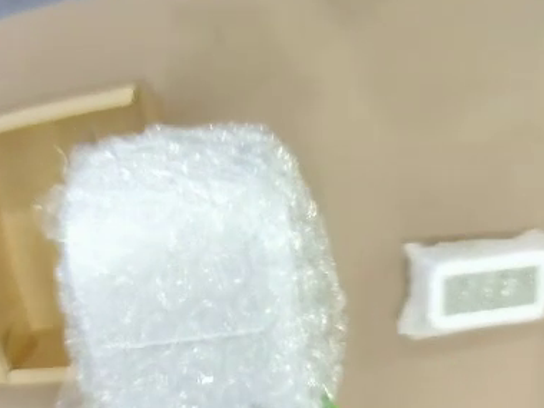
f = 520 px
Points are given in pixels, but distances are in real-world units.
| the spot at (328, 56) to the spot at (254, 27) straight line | 75 millimetres |
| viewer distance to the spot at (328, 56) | 488 millimetres |
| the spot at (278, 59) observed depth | 485 millimetres |
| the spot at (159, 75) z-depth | 478 millimetres |
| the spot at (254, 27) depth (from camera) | 478 millimetres |
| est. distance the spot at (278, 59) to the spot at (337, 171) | 121 millimetres |
